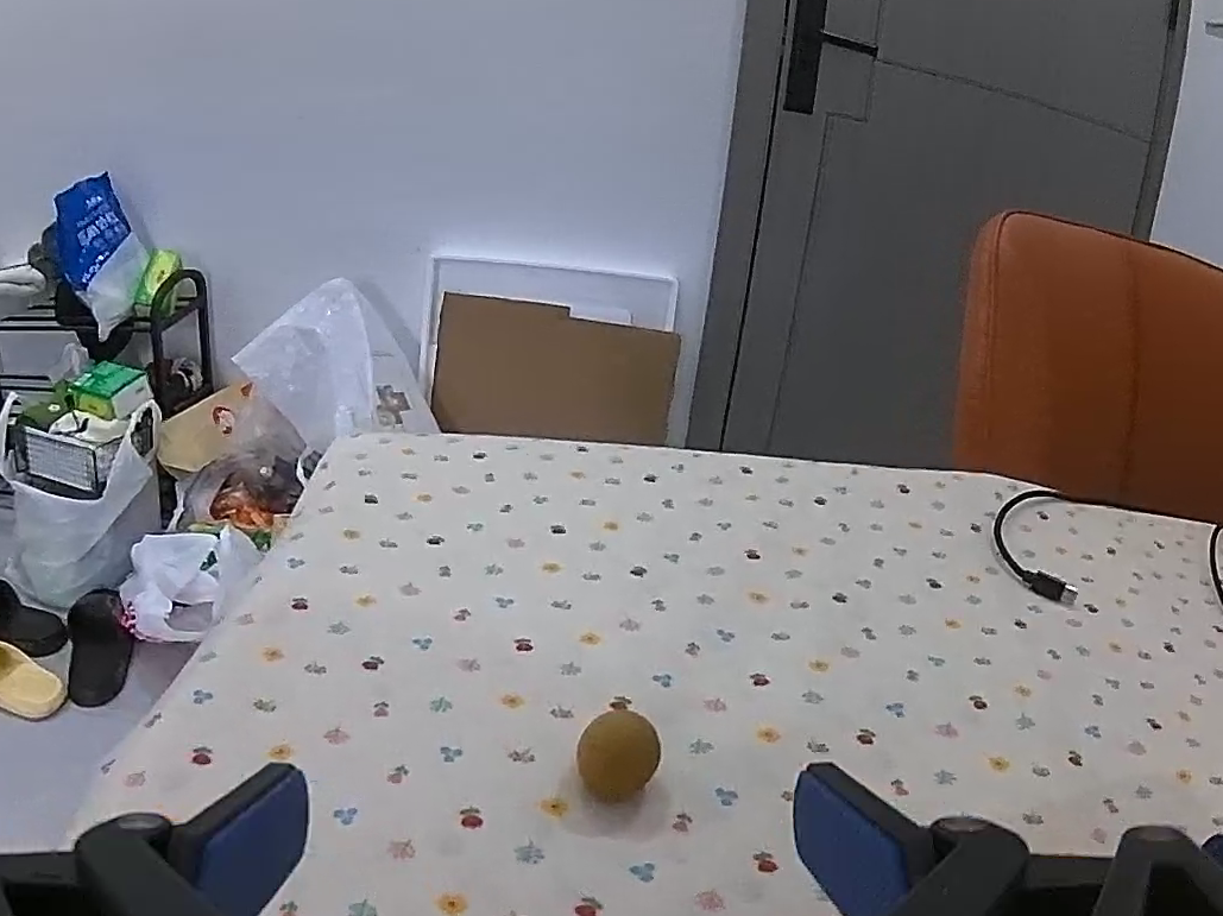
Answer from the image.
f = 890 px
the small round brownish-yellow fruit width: 27 millimetres
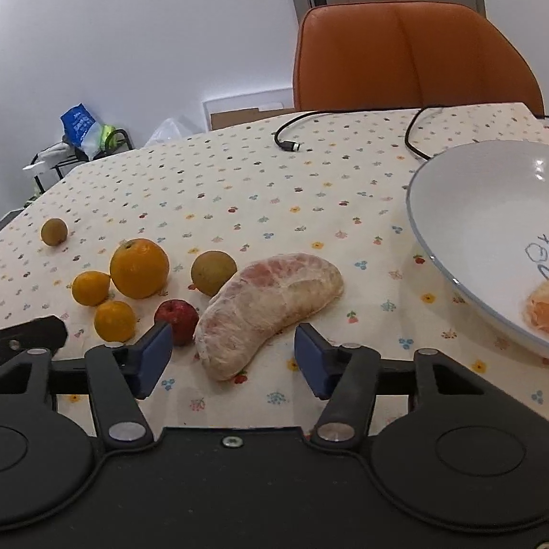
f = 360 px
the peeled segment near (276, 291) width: 38 millimetres
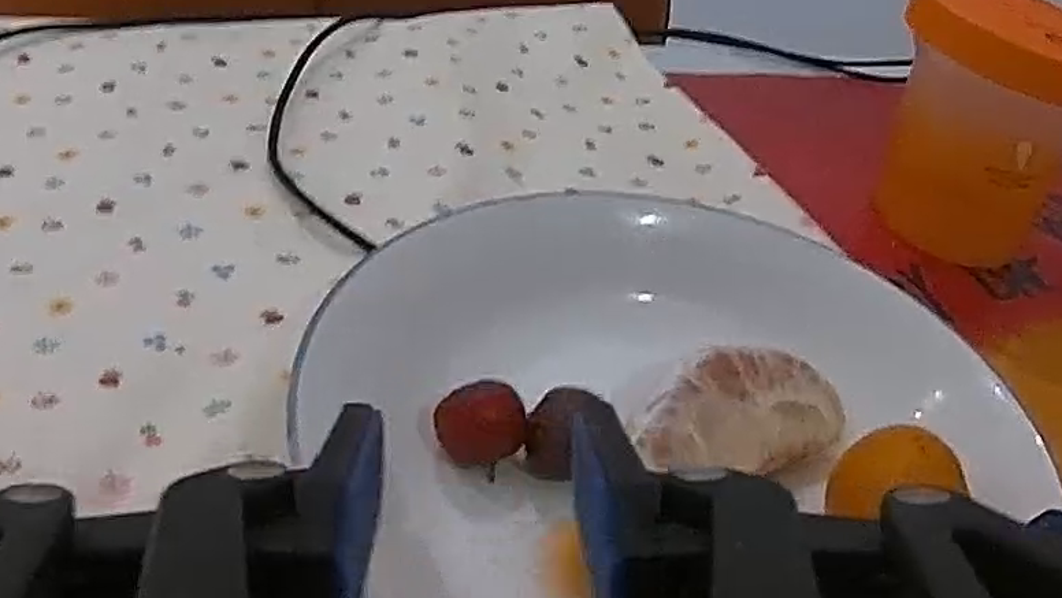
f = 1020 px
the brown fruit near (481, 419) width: 23 millimetres
